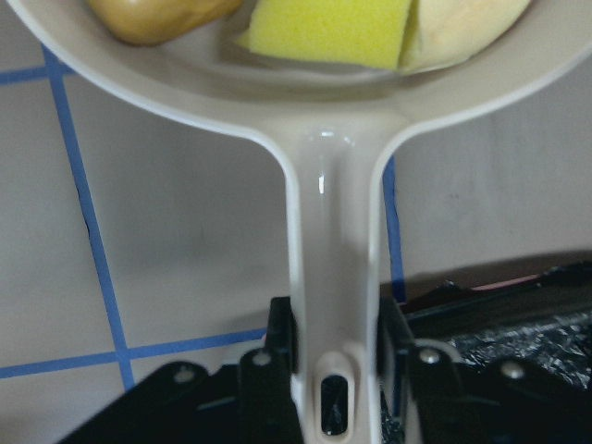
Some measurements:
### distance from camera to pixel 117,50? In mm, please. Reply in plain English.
Looking through the camera, pixel 117,50 is about 155 mm away.

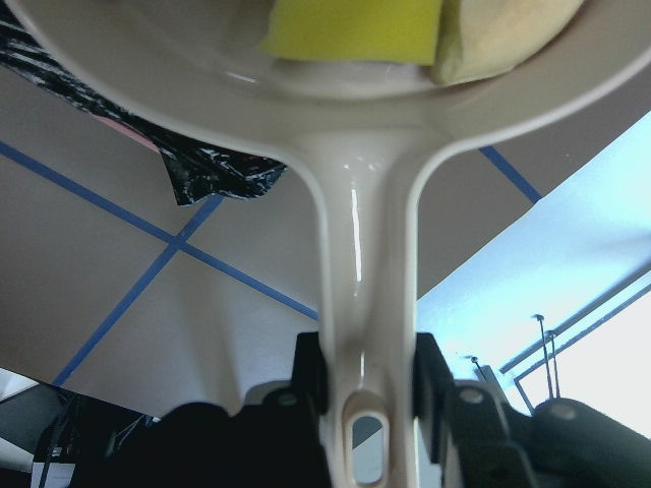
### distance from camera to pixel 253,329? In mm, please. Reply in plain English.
Looking through the camera, pixel 253,329 is about 494 mm away.

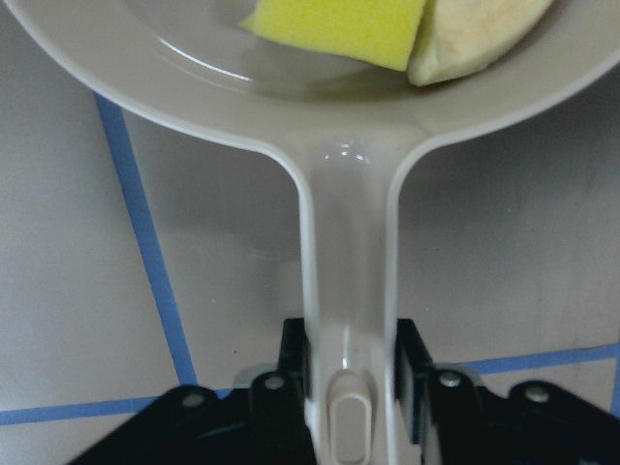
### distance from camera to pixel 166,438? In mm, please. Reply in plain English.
Looking through the camera, pixel 166,438 is about 90 mm away.

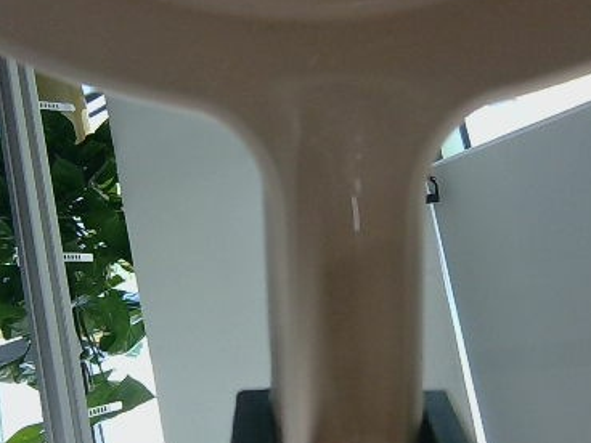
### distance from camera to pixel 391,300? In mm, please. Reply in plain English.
Looking through the camera, pixel 391,300 is about 140 mm away.

